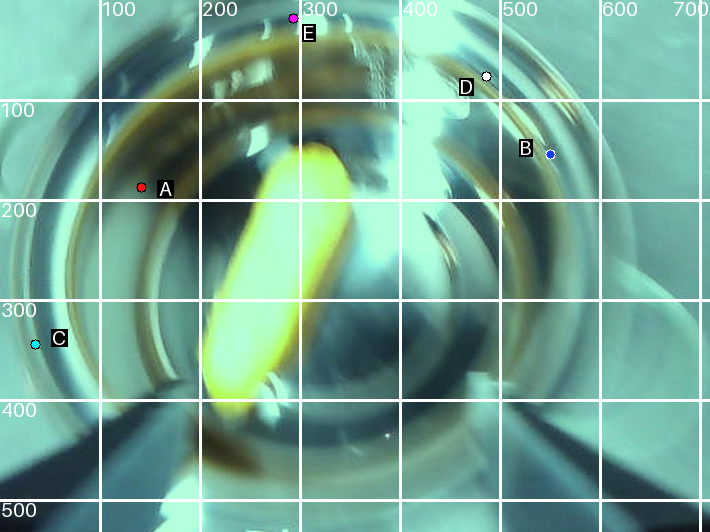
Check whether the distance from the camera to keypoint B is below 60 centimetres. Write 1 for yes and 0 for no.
1
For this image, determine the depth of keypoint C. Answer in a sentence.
Keypoint C appears at a camera distance of 24.9 centimetres.
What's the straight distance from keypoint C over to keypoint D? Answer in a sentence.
A straight line from keypoint C to keypoint D would be 21.2 centimetres long.
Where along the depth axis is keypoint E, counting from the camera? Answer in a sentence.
From the lens, keypoint E is about 26.9 centimetres away.
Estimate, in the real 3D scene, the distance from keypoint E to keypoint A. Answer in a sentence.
Measured point to point, keypoint E and keypoint A are 10.5 centimetres apart.
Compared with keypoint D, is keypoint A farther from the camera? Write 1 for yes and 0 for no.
1
